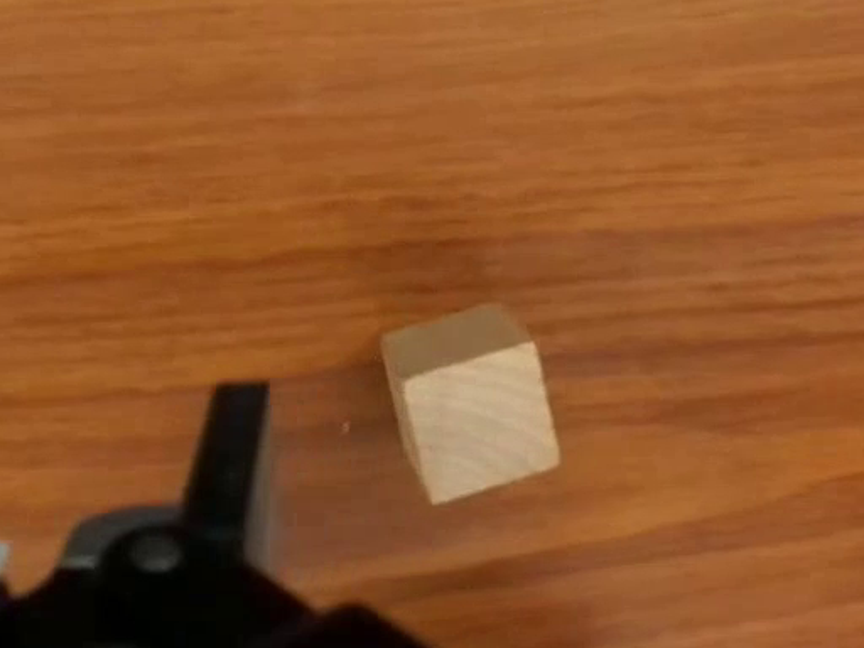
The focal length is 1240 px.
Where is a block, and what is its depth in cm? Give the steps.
Pixel: (461, 361)
Endpoints: (447, 317), (495, 484)
Size in pixels = sqrt((495 - 447)^2 + (484 - 317)^2) = 174 px
Physical size ≈ 3.2 cm
Depth = focal length * physical size / size in pixels = 1240 * 3.2 / 174 = 22.8 cm
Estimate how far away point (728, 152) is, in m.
0.278
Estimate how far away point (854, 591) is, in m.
0.316
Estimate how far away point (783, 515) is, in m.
0.306
